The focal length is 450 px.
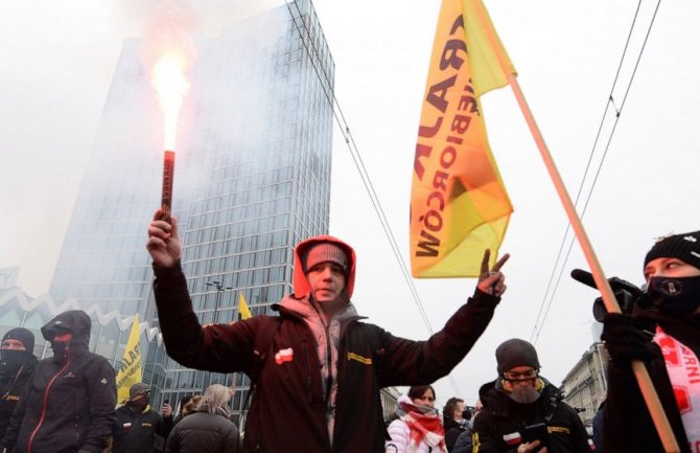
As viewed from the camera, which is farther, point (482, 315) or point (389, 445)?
point (389, 445)

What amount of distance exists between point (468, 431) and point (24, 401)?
4.25 metres

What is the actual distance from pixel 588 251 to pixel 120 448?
6.07 meters

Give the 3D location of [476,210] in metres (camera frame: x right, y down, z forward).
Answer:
(0.75, -0.09, 2.63)

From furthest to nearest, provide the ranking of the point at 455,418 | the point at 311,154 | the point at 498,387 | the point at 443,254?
1. the point at 311,154
2. the point at 455,418
3. the point at 498,387
4. the point at 443,254

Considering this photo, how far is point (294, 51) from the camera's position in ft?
168

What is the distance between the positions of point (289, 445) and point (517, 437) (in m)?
2.00

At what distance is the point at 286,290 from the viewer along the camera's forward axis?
67.7 m

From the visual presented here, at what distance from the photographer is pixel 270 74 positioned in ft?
189

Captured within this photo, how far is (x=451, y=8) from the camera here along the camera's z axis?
127 inches

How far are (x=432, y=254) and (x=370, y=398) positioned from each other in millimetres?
1049

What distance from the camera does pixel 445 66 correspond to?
315 cm

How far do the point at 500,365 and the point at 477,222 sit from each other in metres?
1.31

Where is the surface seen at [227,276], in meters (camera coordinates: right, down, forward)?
(-20.51, 8.38, 74.56)

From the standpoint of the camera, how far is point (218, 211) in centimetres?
7975

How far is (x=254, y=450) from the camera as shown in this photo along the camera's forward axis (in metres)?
1.78

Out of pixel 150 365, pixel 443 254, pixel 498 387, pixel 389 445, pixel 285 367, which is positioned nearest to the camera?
pixel 285 367

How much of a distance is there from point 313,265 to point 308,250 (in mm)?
143

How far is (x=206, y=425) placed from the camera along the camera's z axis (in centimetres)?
398

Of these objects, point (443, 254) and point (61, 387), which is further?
point (61, 387)

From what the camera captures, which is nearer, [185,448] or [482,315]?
[482,315]

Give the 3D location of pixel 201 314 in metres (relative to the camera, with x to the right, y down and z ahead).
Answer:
(-24.54, 14.47, 73.56)

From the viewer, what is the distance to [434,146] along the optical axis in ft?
9.73
